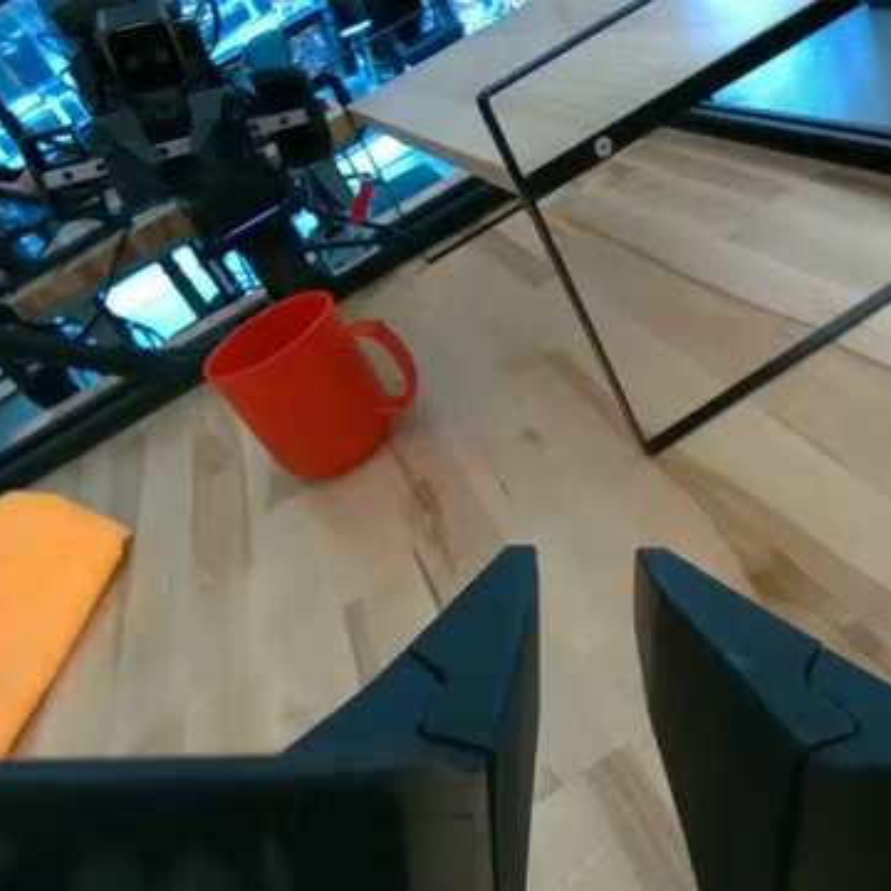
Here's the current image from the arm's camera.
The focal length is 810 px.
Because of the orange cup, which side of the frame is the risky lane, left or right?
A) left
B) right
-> A
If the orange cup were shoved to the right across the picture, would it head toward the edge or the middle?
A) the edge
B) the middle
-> B
